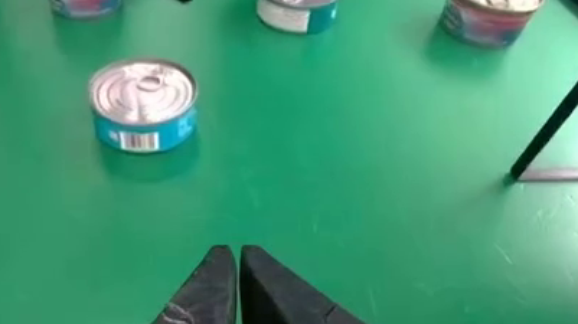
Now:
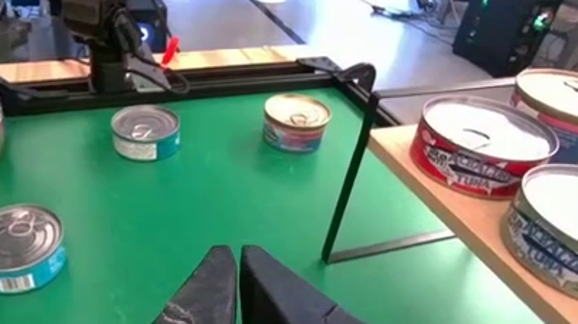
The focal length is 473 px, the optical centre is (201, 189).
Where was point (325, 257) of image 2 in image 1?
[515, 173]
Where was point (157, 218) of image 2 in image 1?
[303, 97]
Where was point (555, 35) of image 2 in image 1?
out of view
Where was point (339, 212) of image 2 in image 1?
[559, 115]
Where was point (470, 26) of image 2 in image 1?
out of view
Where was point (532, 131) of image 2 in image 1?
out of view
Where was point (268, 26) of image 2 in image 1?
out of view
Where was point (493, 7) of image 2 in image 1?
out of view
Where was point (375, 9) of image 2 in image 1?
out of view
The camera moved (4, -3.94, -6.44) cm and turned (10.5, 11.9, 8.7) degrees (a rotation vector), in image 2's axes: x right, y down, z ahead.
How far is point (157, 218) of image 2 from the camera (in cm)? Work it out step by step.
Match in image 1: (303, 97)
Lens distortion: small
Without the rotation = (303, 97) rotated by (-10.5, -11.9, -8.7) degrees = (194, 179)
Parallax in y = 179 − 218 = -39 px
Pixels from centre = 179 − 189 = -10 px
Depth = (focal length × move down − pixels from centre × move ahead) / parallax = (473 × (-3.94) − (-10) × (-6.44)) / (-39) = (-1863.62 − 64.4) / (-39) = -1928.02 / (-39) = 49.4 cm
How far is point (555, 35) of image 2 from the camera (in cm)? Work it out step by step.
Match in image 1: out of view, so can't triangulate
Estimated depth ≈ 280.7 cm
